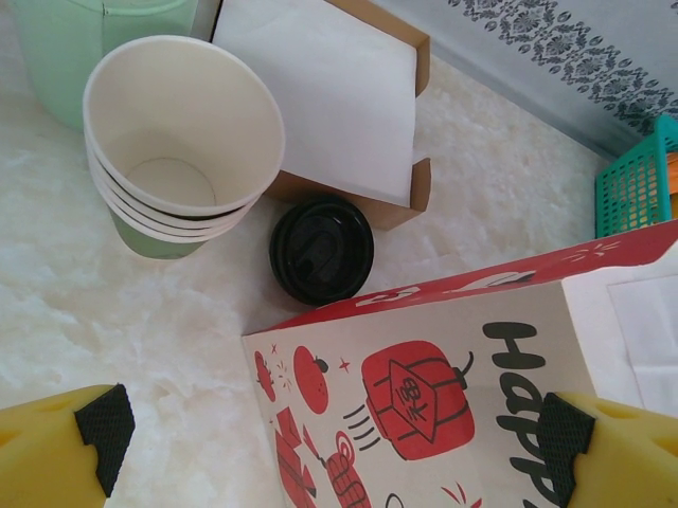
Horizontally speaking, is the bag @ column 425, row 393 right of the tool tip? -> yes
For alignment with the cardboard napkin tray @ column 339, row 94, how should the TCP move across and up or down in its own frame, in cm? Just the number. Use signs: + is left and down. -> (-0.4, -3.8)
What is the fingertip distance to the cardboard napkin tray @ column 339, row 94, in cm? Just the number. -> 34.6
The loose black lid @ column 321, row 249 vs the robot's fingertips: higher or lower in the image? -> higher
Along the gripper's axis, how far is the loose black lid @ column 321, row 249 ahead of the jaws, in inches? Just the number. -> 10.0
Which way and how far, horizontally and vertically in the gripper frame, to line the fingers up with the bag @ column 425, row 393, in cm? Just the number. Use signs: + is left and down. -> (-3.4, +4.2)
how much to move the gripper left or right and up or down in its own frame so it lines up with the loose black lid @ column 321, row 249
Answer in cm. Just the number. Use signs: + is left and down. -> (+1.2, +7.8)
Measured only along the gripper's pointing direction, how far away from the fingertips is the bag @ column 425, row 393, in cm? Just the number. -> 4.9
